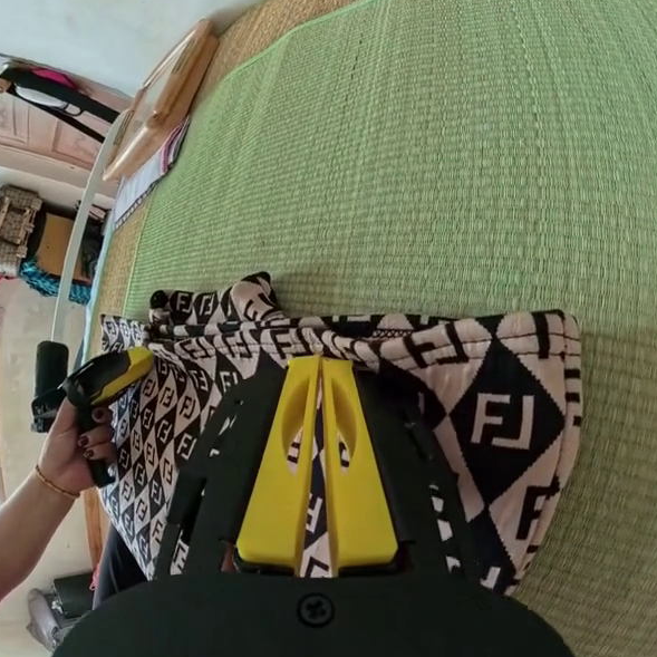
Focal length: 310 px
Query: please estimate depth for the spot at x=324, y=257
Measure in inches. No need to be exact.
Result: 9 inches
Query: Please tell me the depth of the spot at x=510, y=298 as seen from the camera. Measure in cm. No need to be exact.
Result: 15 centimetres
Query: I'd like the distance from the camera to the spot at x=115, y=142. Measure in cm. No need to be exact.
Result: 65 centimetres
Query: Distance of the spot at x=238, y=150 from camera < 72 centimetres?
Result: yes
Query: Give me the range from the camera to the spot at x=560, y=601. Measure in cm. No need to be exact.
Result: 9 centimetres
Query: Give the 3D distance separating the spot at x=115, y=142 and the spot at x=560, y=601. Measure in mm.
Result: 1095 millimetres
